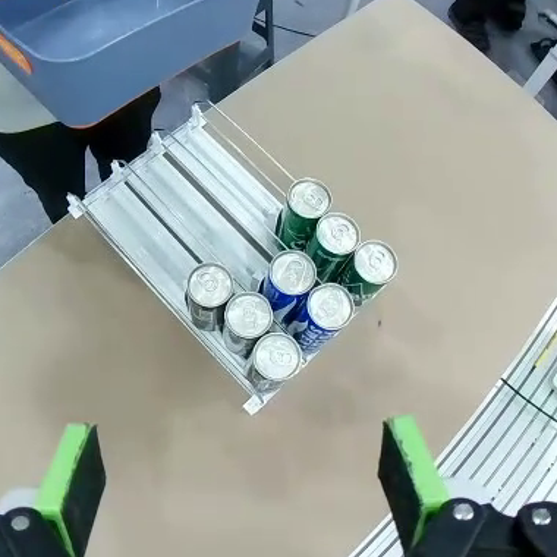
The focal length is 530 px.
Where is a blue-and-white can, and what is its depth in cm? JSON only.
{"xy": [326, 312], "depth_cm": 55.1}
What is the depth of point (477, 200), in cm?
78.3
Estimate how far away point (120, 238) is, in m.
0.708
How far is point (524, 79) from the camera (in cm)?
209.9
